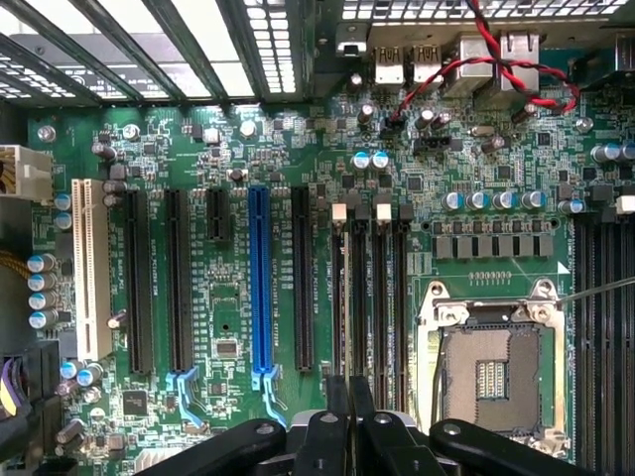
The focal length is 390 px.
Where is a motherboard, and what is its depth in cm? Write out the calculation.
Location: (239, 255)
Endpoints: (31, 287), (574, 270)
Span in the image = √((574 - 31)² + (287 - 270)²) = 543 px
Real span ≈ 27.1 cm
Distance = focal length · real span / span in the image = 390 · 27.1 / 543 = 19.5 cm
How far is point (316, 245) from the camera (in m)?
0.197
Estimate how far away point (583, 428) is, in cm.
20.0
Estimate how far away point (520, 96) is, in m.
0.177
